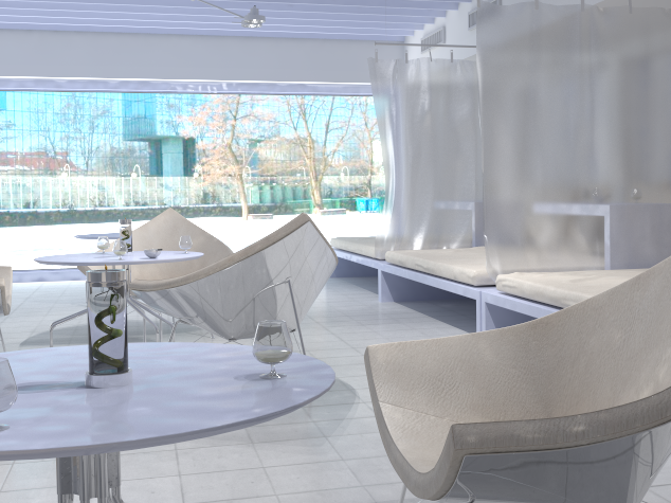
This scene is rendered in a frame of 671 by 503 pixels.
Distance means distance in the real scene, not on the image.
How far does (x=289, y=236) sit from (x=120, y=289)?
2395 millimetres

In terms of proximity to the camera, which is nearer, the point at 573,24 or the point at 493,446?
the point at 493,446

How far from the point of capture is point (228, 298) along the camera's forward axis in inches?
157

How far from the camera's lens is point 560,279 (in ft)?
15.0

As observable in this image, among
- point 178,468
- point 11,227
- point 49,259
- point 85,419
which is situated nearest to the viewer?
point 85,419

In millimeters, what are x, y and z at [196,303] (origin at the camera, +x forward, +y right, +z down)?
(3991, -580, 216)

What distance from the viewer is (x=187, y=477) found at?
2857 millimetres

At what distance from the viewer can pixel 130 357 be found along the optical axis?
182 cm

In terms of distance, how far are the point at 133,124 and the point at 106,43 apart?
6.29ft

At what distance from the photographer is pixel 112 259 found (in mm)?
4578

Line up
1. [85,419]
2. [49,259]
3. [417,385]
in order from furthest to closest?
[49,259] > [417,385] > [85,419]

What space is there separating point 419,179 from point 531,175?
2.22 meters

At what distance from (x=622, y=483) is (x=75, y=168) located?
33.5 ft

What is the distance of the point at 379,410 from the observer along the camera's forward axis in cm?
214

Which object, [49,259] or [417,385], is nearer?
[417,385]

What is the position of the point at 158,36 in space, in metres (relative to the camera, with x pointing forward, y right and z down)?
(9.50, -1.77, -2.15)

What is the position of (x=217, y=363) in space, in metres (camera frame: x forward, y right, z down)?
(1.73, -0.21, 0.20)

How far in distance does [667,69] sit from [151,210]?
7383 mm

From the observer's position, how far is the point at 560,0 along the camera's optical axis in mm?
6232

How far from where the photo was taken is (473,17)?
308 inches

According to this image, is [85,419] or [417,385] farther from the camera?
[417,385]

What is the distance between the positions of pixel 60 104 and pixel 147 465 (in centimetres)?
879

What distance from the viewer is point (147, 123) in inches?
443
